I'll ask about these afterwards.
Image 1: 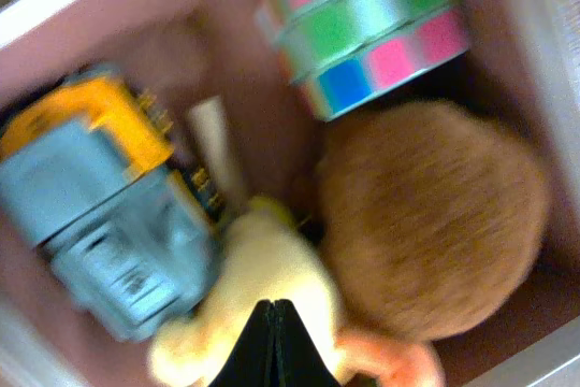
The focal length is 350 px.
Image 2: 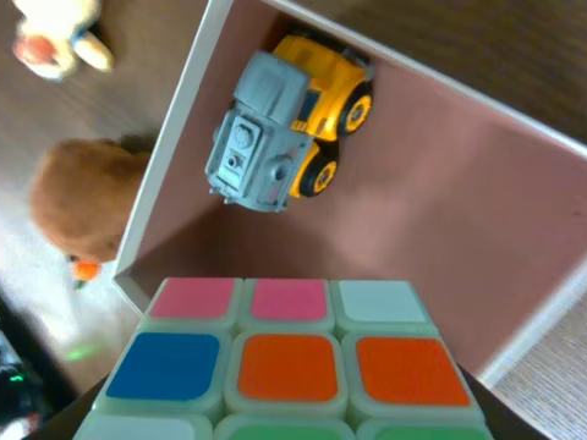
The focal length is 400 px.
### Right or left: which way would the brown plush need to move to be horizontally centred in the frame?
right

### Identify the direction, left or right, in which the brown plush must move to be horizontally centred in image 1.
left

